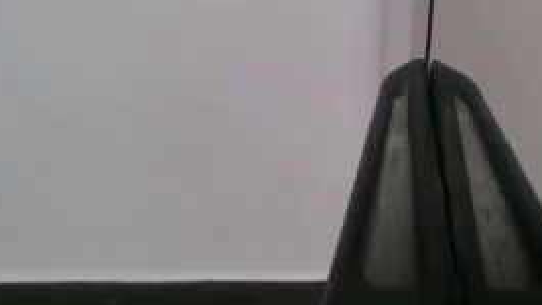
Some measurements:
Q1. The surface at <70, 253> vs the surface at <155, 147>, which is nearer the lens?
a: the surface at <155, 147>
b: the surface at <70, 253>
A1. a

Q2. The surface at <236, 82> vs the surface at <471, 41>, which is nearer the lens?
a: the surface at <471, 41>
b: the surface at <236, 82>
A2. a

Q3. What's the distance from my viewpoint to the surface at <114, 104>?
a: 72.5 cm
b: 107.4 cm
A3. a

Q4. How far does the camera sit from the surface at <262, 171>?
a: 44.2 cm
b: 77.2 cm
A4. b

